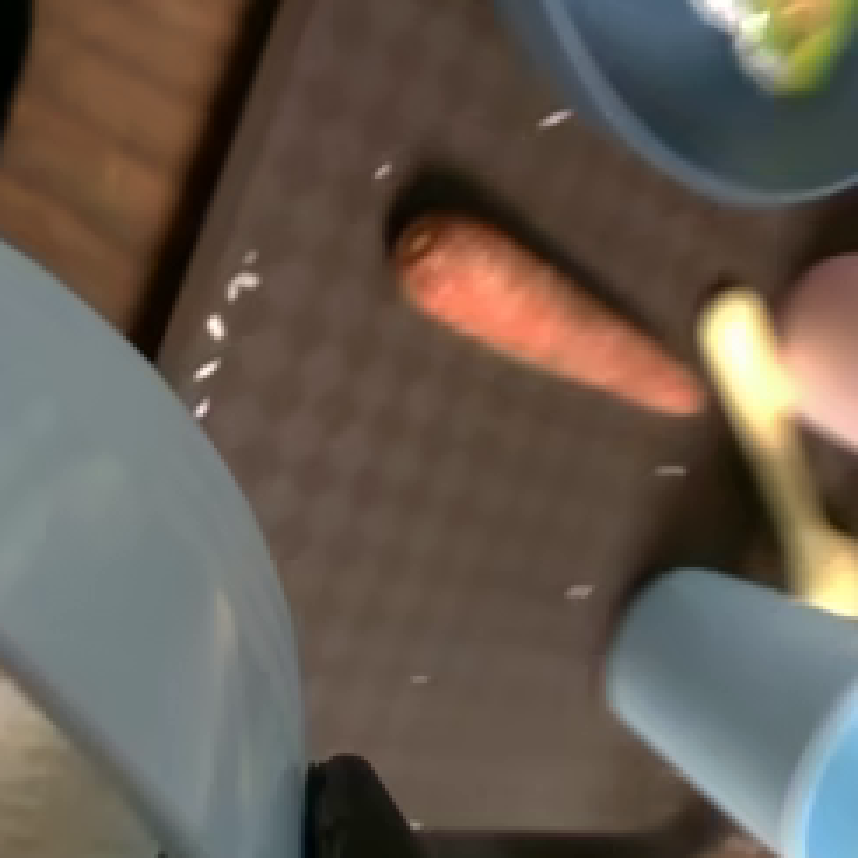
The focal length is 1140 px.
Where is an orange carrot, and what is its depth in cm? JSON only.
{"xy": [485, 285], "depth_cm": 27.4}
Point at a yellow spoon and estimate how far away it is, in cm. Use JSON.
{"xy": [835, 565], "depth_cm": 39.7}
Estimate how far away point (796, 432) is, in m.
0.390
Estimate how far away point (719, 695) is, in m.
0.332
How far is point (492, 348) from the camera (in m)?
0.315
